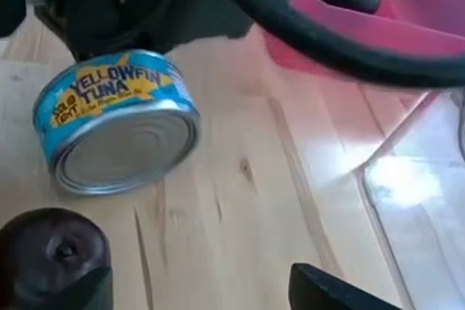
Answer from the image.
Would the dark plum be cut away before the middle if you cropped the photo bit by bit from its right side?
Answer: No
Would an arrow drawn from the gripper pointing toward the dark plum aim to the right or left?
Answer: Left
